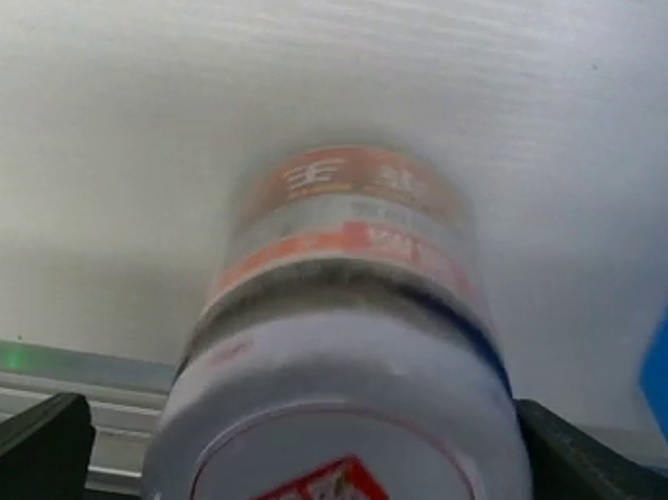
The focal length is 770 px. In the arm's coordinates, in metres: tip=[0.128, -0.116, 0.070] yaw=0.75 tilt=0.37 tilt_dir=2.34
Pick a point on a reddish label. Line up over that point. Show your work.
Reddish label: pixel (335, 495)
Where the gripper would land: (290, 414)
Offset right in the image ≈ 0.009 m
Offset up in the image ≈ 0.010 m, after correcting for the viewing angle (in raw pixels, the point is below the landing spot)
Image right, in the arm's axes = (cos(yaw), sin(yaw)) = (cos(0.75), sin(0.75)) = (0.732, 0.682)
Image up, in the arm's axes = (-sin(yaw), cos(yaw)) = (-0.682, 0.732)
Move = offset right × image right + offset up × image up = 0.009 × (0.732, 0.682) + 0.010 × (-0.682, 0.732) = (0.000, 0.013) m
Target = tip + move = (0.128, -0.116) + (0.000, 0.013) = (0.128, -0.103) m
Distance to move = √(0.000² + 0.013²) = 0.013 m
Lined up already (within 0.02 m)? 0.013 < 0.02, so yes
